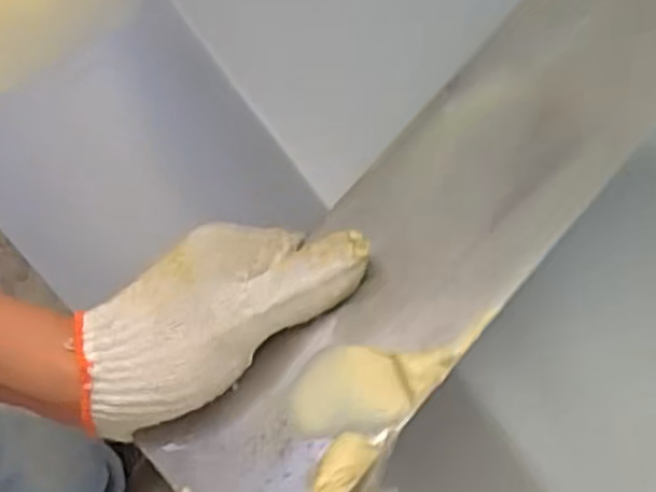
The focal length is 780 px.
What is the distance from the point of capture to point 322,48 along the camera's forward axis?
4.739 ft

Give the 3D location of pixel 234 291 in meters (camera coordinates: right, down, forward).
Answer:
(-0.040, 0.019, 0.329)

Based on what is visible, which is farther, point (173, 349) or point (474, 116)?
point (474, 116)

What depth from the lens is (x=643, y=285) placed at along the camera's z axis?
45.8 centimetres

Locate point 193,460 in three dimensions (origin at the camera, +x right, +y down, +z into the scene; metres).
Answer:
(-0.057, 0.090, 0.328)

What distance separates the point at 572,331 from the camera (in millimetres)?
473

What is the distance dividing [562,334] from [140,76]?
0.32 m

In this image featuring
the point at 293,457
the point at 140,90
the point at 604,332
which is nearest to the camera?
the point at 293,457

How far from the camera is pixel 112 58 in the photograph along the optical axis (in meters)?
0.52

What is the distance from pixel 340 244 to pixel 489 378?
0.640 ft

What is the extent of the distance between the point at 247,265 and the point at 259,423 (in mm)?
67

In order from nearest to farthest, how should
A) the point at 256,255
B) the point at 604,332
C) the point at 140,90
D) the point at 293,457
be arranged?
the point at 293,457 → the point at 256,255 → the point at 604,332 → the point at 140,90

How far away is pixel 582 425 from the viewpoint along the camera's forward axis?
479mm

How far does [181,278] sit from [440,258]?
0.11m

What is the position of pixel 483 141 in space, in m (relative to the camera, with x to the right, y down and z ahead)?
(0.071, -0.048, 0.366)

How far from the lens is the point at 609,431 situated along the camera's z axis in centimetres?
47.6

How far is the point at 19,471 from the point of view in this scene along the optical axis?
0.73 metres

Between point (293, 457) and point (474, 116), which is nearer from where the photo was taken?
point (293, 457)

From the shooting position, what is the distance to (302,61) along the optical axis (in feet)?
4.84

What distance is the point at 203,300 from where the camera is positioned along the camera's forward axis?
12.84 inches

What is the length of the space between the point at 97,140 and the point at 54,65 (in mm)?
59

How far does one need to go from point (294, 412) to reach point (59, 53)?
12.93 inches

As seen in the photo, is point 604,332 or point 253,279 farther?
point 604,332
